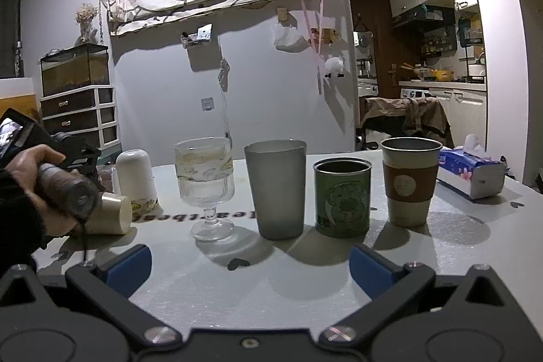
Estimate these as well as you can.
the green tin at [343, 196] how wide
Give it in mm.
68mm
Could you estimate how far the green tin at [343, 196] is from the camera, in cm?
34.0cm
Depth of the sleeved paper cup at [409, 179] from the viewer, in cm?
33.0cm
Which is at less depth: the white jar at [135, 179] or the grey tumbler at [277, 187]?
The grey tumbler
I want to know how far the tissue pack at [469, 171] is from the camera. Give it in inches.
15.0in
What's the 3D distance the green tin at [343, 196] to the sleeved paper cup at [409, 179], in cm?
8.4cm
